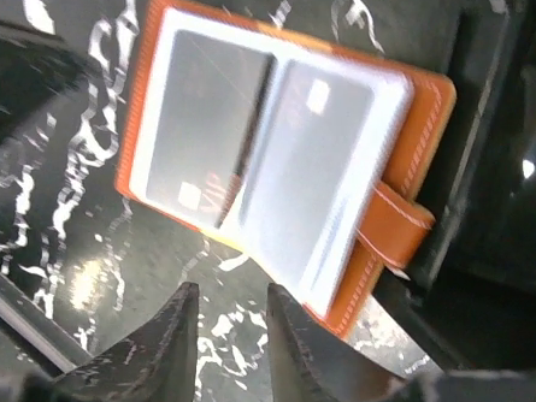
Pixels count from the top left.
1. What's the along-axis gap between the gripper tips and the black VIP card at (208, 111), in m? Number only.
0.106
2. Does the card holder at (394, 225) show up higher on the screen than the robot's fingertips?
yes
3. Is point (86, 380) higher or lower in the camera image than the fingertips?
lower
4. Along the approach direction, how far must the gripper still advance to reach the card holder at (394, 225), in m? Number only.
0.026
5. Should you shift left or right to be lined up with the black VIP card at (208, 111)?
left
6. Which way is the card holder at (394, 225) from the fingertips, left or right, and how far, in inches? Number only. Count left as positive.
-2.2
